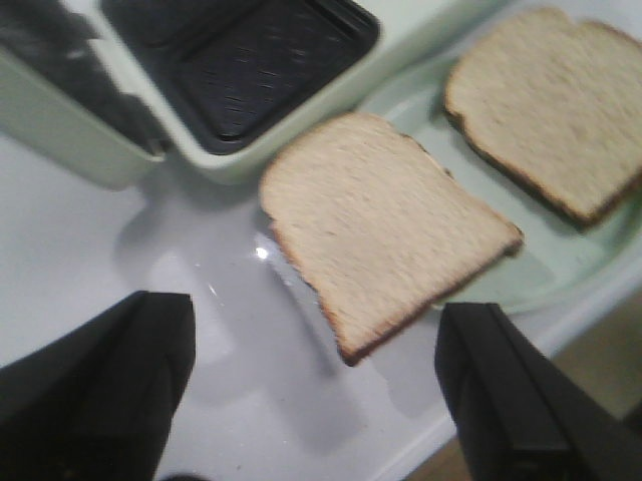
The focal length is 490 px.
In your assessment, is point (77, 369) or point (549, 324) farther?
point (549, 324)

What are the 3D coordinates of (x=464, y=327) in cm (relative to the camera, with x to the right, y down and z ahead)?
(2.9, 2.2, 9.9)

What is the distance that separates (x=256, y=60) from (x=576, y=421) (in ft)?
1.00

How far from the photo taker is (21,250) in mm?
390

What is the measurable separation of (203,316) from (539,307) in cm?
20.1

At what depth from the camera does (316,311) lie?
0.991 feet

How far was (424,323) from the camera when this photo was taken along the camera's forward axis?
0.922 feet

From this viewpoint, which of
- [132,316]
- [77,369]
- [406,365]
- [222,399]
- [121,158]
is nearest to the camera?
[77,369]

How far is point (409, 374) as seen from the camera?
10.66 inches

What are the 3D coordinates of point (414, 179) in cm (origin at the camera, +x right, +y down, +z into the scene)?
(5.3, -2.2, 28.1)

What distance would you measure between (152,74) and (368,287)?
22.1 centimetres

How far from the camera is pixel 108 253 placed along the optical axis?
36.5cm

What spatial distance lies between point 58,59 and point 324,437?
230 mm

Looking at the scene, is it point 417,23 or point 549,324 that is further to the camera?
point 417,23

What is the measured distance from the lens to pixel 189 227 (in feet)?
1.17

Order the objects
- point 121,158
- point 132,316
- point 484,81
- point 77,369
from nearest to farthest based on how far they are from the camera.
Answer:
point 77,369 < point 132,316 < point 121,158 < point 484,81

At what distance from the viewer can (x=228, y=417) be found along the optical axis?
28.8cm

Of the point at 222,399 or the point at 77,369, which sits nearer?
the point at 77,369

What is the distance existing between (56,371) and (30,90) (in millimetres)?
163

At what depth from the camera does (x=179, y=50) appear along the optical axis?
35.7 centimetres

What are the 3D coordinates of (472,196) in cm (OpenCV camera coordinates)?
(8.1, -1.2, 26.5)

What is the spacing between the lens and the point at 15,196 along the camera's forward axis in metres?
0.42

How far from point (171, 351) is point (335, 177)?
214 millimetres
